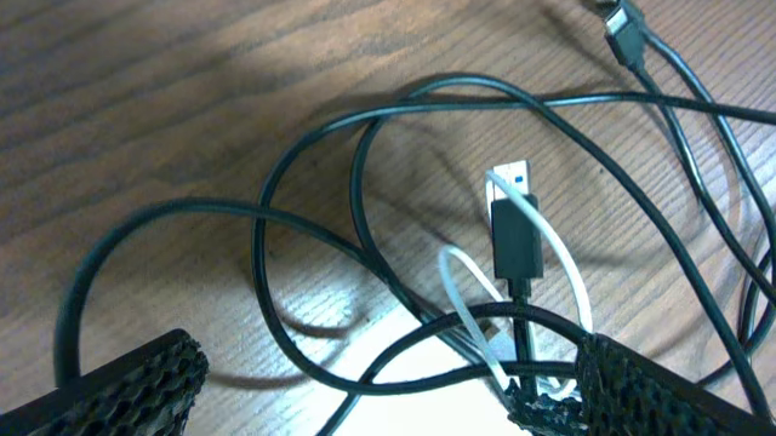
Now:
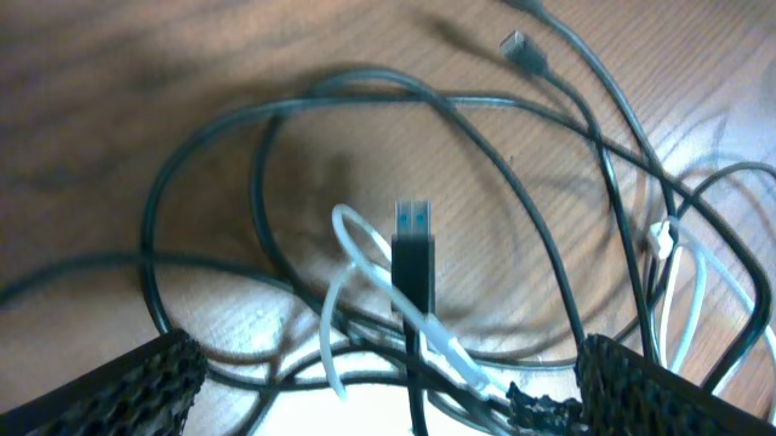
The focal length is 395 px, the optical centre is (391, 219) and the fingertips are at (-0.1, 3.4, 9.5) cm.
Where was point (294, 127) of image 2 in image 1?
[392, 130]
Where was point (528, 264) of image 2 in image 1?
[611, 282]
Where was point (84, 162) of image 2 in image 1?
[200, 162]
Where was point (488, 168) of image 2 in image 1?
[584, 172]
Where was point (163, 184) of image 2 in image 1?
[281, 173]
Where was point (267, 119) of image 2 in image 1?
[367, 122]
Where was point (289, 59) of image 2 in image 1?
[388, 67]
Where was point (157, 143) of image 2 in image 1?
[264, 146]
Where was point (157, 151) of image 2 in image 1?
[264, 152]
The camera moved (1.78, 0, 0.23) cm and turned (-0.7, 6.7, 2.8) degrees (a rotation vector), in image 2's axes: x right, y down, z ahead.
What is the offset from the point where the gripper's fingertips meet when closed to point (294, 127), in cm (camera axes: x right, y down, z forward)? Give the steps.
Match in image 1: (392, 130)
Lens distortion: small
Without the rotation = (392, 130) rotated by (0.7, -6.7, -2.8) degrees = (341, 125)
Shift in x = 341 - 294 = 47 px
Pixels from centre = 341 - 391 = -50 px
Depth = (focal length * move right - pixels from centre * move ahead) / shift = (395 * 1.78 - (-50) * 0.23) / 47 = (703.1 - (-11.5)) / 47 = 714.6 / 47 = 15.2 cm
Right of the camera = (x - centre x) * depth / focal length = (294 - 391) * 15.2 / 395 = -3.7 cm
Down from the camera = (y - centre y) * depth / focal length = (127 - 219) * 15.2 / 395 = -3.5 cm
From the fingertips = (right, down, depth) - fingertips = (-3.7, -3.5, 15.2) - (-0.1, 3.4, 9.5) = (-3.6, -6.9, 5.7) cm
Between the fingers? no
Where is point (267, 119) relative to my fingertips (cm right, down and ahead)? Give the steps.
Match in image 1: (367, 122)
Lens distortion: small
Without the rotation = (367, 122) rotated by (0.7, -6.7, -2.8) degrees = (315, 118)
Shift in x = 315 - 267 = 48 px
Pixels from centre = 315 - 391 = -76 px
Depth = (focal length * move right - pixels from centre * move ahead) / shift = (395 * 1.78 - (-76) * 0.23) / 48 = (703.1 - (-17.48)) / 48 = 720.58 / 48 = 15.0 cm
Right of the camera = (x - centre x) * depth / focal length = (267 - 391) * 15.0 / 395 = -4.7 cm
Down from the camera = (y - centre y) * depth / focal length = (119 - 219) * 15.0 / 395 = -3.8 cm
From the fingertips = (right, down, depth) - fingertips = (-4.7, -3.8, 15.0) - (-0.1, 3.4, 9.5) = (-4.6, -7.2, 5.5) cm
Between the fingers? no
